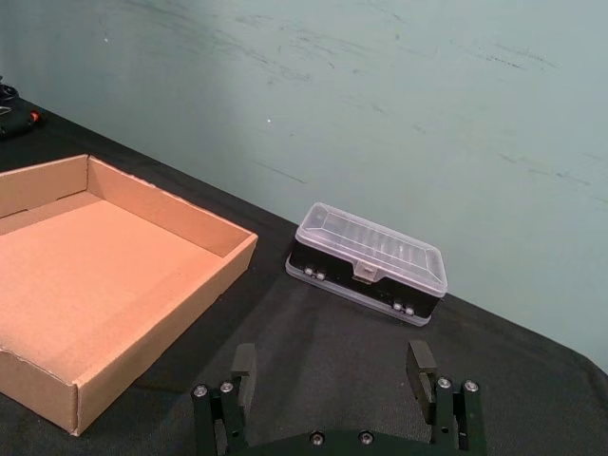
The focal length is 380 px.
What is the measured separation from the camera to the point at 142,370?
0.234m

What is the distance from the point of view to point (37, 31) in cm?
83.6

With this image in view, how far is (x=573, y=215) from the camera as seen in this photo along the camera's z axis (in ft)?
1.980

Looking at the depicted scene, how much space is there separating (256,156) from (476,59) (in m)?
0.423

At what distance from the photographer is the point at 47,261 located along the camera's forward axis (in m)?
0.290

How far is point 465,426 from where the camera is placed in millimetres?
120

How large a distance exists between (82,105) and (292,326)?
83.5cm

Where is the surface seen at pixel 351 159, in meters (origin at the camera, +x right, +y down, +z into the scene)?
(0.091, -0.130, 0.696)

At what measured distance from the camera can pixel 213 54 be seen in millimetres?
714

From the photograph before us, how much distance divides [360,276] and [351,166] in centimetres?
37.8

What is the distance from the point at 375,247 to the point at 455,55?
0.386 m

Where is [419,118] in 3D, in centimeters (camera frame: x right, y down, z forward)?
(19.7, -18.7, 63.1)

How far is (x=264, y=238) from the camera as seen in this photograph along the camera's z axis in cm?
42.6

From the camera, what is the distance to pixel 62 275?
0.282 m

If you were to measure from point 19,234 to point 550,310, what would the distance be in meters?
0.789

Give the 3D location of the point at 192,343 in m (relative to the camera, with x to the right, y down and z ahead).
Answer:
(-0.080, 0.083, 0.270)

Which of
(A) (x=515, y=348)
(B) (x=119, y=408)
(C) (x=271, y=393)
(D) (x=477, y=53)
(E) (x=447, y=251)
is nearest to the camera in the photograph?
(B) (x=119, y=408)

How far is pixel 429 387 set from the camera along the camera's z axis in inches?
5.47

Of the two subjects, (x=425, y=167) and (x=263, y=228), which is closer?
(x=263, y=228)

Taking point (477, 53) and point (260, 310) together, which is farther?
point (477, 53)

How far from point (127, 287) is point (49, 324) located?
0.196ft

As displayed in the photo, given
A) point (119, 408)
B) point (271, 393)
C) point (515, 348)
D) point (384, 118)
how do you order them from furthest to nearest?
1. point (384, 118)
2. point (515, 348)
3. point (271, 393)
4. point (119, 408)
